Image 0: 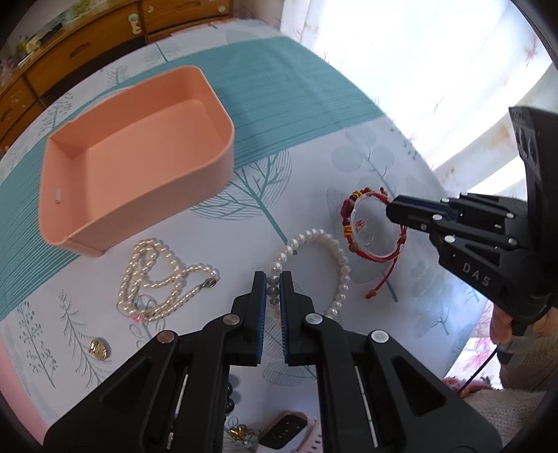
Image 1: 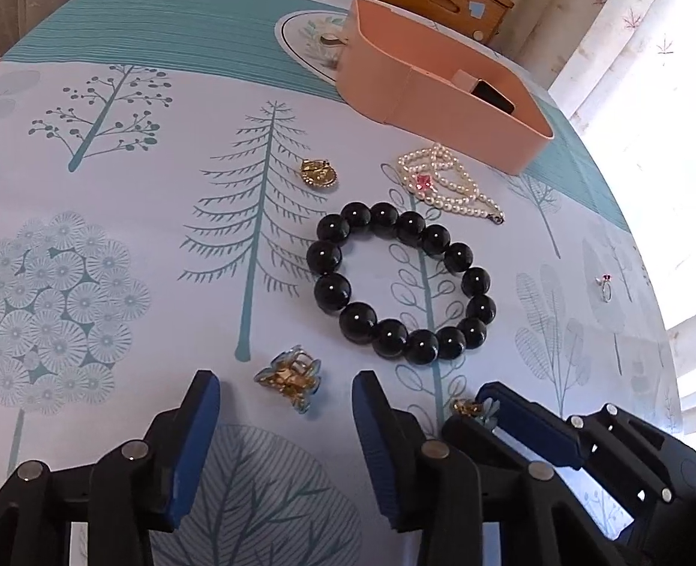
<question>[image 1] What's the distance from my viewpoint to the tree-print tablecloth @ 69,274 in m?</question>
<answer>About 0.118 metres.</answer>
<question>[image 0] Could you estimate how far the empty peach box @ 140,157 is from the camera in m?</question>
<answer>About 0.168 metres.</answer>
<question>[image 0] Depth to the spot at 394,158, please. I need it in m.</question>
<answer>About 0.212 metres.</answer>
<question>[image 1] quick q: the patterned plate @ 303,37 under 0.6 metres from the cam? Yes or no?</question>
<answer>Yes.</answer>
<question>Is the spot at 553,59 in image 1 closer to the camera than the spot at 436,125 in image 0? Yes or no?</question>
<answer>No.</answer>
